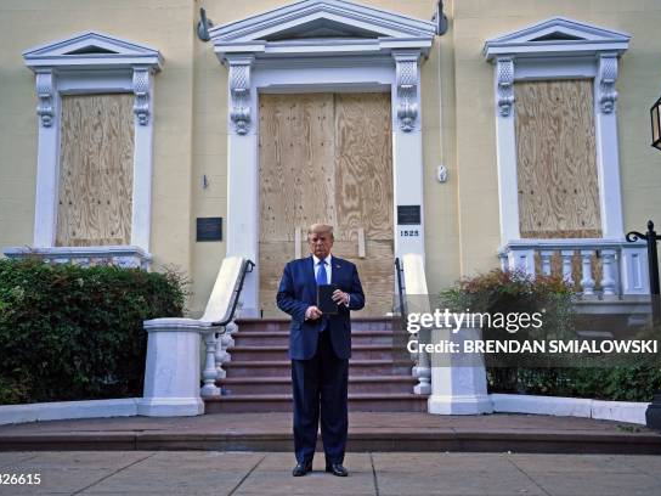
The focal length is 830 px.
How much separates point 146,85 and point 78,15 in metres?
1.74

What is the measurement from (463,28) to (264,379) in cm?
637

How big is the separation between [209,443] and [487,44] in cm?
777

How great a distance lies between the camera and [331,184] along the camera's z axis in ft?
42.8

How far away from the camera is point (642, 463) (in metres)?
6.69

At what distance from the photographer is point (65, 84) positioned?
1293 cm

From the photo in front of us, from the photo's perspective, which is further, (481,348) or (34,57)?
(34,57)

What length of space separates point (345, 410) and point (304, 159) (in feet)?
24.6

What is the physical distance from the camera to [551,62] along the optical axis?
12614 millimetres

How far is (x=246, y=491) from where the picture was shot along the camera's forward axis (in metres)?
5.43

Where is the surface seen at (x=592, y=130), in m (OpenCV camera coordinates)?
(3.97, -1.78, 12.55)

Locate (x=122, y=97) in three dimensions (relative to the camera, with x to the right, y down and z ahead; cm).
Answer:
(-328, -236, 1300)

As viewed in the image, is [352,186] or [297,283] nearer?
[297,283]

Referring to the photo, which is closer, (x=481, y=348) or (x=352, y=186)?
(x=481, y=348)

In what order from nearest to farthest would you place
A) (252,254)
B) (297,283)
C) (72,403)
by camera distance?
1. (297,283)
2. (72,403)
3. (252,254)

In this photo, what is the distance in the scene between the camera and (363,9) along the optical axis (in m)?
12.6

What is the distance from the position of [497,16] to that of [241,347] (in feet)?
21.2

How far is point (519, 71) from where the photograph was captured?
41.5 feet

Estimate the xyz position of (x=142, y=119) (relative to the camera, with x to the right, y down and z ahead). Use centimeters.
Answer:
(-289, -198, 1273)

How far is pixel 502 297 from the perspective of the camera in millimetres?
10067

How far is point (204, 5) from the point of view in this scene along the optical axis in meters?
13.3

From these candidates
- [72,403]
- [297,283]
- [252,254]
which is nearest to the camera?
[297,283]

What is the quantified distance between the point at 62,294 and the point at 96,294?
0.43 metres
